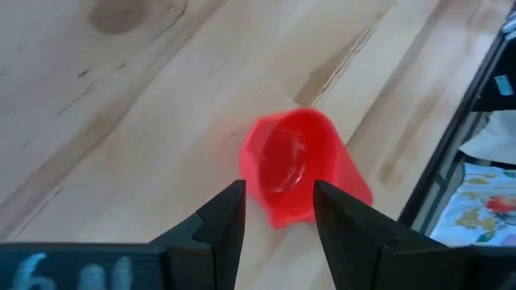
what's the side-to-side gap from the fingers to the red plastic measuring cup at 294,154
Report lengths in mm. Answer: 11 mm to the right.
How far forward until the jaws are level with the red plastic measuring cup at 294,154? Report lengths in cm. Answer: ~5.3 cm.
